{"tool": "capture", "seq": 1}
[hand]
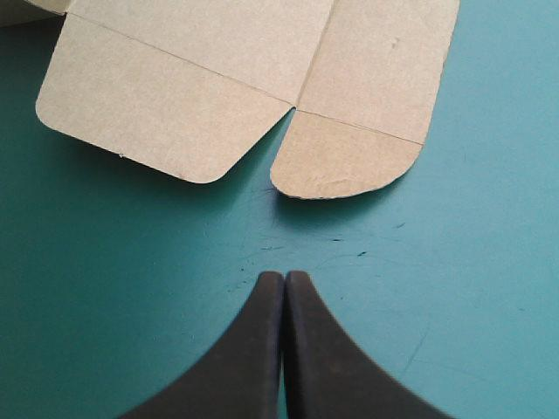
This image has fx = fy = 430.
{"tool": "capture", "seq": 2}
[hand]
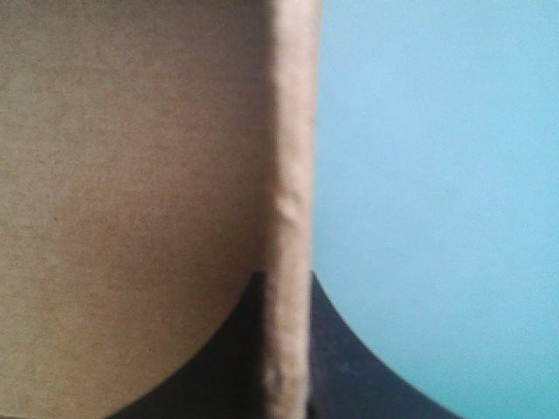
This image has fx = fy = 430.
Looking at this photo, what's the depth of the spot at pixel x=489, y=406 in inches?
10.3 inches
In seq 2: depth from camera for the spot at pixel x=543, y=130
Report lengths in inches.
10.4 inches
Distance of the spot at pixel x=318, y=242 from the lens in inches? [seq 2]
9.9 inches
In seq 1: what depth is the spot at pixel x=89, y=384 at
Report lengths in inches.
10.2 inches
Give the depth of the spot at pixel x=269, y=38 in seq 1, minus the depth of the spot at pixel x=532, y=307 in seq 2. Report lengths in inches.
3.1 inches
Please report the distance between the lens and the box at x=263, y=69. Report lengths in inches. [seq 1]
13.1 inches
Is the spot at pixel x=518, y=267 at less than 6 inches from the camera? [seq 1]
no
